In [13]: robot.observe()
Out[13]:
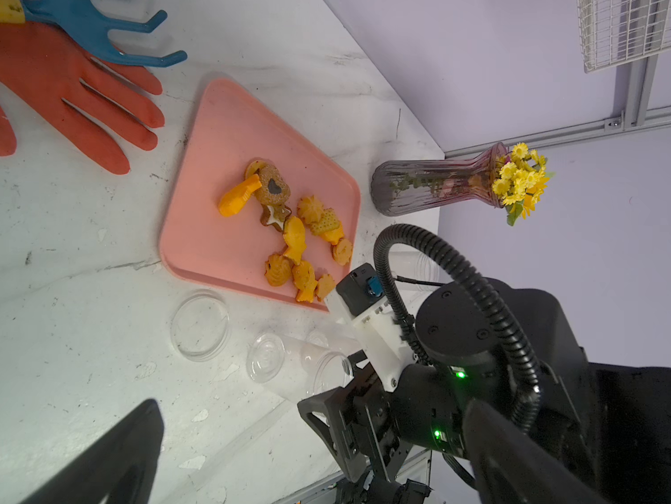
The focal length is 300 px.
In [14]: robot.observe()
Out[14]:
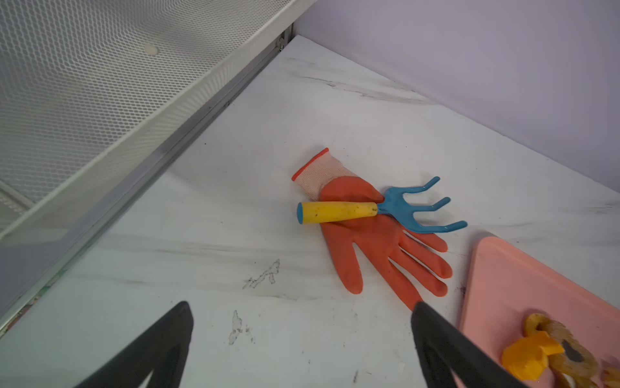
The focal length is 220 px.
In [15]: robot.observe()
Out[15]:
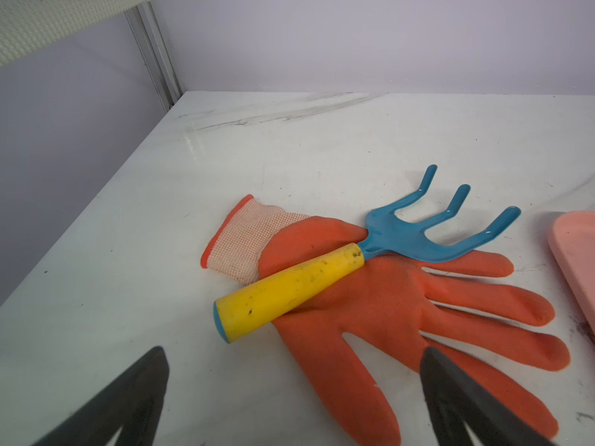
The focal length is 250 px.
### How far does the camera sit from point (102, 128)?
30.1 centimeters

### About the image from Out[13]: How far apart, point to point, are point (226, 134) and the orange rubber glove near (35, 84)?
16.8 centimeters

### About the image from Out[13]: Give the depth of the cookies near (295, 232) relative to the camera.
41.1 centimeters

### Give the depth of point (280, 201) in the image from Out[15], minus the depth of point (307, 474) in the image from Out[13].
-22.9 centimeters

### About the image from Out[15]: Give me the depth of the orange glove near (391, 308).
15.1 centimeters

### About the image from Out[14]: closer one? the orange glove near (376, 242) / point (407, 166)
The orange glove near (376, 242)

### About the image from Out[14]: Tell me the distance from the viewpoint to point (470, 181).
34.6 centimeters

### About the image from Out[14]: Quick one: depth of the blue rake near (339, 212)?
26.3 centimeters

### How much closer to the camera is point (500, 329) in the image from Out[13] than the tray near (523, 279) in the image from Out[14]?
14.2 centimeters

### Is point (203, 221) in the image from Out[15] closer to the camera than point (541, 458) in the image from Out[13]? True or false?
False

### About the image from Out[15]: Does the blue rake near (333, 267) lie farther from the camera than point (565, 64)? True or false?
False

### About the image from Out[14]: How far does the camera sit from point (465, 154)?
37.0 centimeters

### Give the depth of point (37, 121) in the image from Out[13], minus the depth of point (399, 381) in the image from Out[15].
7.7 centimeters

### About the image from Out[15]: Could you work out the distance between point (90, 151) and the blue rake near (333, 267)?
30.5 centimeters

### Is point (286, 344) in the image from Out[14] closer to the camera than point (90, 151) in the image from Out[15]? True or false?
True

